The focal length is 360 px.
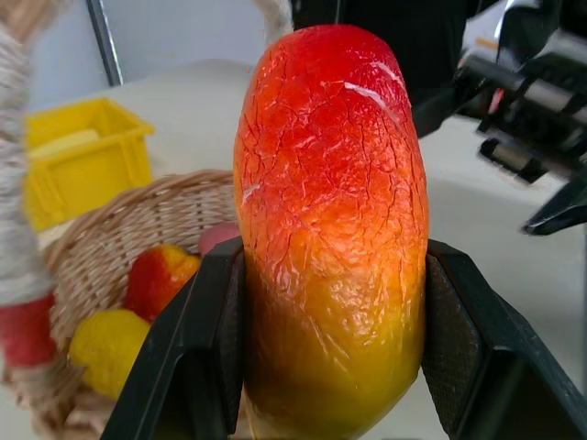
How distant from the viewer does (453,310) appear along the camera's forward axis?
0.066 metres

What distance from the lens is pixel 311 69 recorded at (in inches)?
3.29

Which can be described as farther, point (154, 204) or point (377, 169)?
point (154, 204)

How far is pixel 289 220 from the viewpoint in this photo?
0.233 ft

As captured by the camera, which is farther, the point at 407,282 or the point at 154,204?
the point at 154,204

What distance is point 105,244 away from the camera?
0.265m

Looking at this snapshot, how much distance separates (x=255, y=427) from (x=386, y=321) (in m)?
0.040

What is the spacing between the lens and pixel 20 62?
0.324ft

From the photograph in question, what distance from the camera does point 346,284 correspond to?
6.7 centimetres

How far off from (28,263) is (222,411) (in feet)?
0.327

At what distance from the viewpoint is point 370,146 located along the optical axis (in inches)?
2.97

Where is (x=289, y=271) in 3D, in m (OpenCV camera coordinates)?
(-0.001, 0.010, 0.069)

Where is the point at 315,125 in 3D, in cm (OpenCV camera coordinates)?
(0.5, -2.1, 7.7)

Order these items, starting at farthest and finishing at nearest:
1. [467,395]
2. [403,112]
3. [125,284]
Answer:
[125,284]
[403,112]
[467,395]

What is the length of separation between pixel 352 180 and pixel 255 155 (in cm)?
2.2

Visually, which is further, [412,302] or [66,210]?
[66,210]

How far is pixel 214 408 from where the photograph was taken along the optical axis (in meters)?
0.062

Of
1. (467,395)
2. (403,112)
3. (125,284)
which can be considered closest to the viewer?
(467,395)

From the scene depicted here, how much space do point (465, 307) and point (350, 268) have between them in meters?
0.021

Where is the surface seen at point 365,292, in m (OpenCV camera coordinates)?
(0.013, 0.013, 0.067)

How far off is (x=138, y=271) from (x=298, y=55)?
0.740 feet

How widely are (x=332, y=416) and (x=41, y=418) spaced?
0.584 ft

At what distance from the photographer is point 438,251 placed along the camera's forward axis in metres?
0.078
